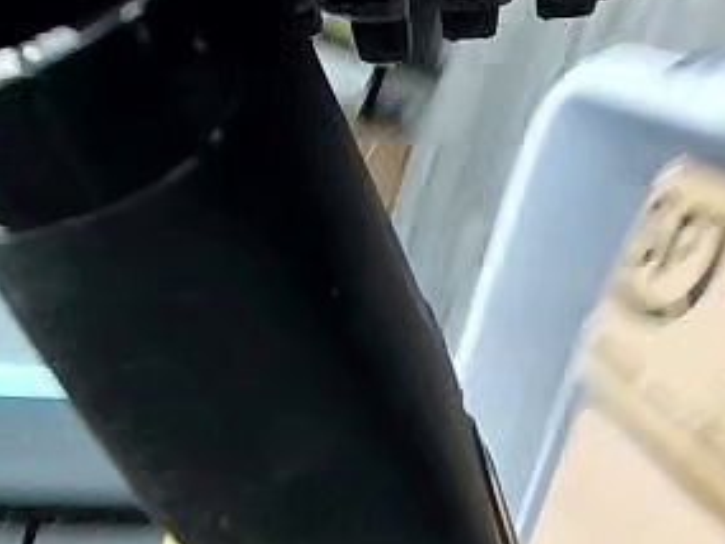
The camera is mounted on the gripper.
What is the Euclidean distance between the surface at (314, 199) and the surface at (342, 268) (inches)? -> The estimated distance from the surface at (342, 268) to the surface at (314, 199) is 0.3 in.
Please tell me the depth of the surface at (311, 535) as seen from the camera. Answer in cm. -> In camera coordinates, the surface at (311, 535) has a depth of 7.6 cm.
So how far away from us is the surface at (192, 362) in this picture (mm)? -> The distance from the camera to the surface at (192, 362) is 63 mm.
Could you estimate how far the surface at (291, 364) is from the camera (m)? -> The surface at (291, 364) is at a depth of 0.065 m.
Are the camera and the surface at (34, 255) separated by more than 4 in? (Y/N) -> N
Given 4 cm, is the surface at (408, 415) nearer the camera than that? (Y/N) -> N
